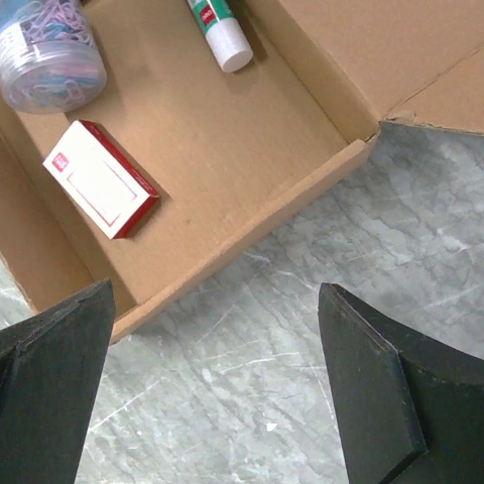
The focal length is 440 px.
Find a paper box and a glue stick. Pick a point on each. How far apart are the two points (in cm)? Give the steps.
Paper box: at (244, 140), depth ≈ 25.6 cm
Glue stick: at (235, 49), depth ≈ 23.5 cm
Offset in the image plane ≈ 4.4 cm
Depth offset = 25.6 − 23.5 = 2.1 cm
Total distance = √(offset in the image plane² + depth offset²) = √(4.4² + 2.1²) = 4.9 cm
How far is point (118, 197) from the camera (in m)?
0.261
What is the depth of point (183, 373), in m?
0.275
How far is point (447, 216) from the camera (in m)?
0.230
